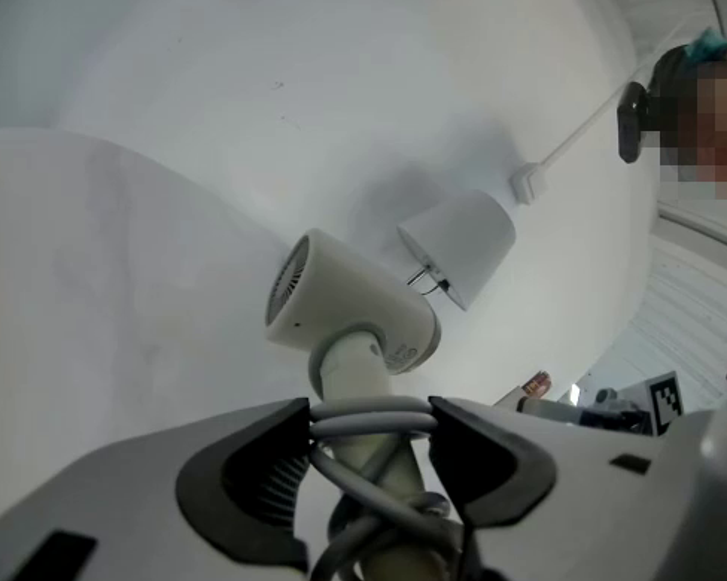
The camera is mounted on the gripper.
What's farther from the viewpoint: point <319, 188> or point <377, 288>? point <319, 188>
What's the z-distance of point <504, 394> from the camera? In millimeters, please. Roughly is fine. 1013 millimetres
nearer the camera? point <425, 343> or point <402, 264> point <425, 343>
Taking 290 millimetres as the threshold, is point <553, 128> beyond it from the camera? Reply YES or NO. YES
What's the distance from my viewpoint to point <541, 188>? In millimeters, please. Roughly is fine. 484 millimetres
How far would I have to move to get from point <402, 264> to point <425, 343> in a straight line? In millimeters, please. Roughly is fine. 416 millimetres
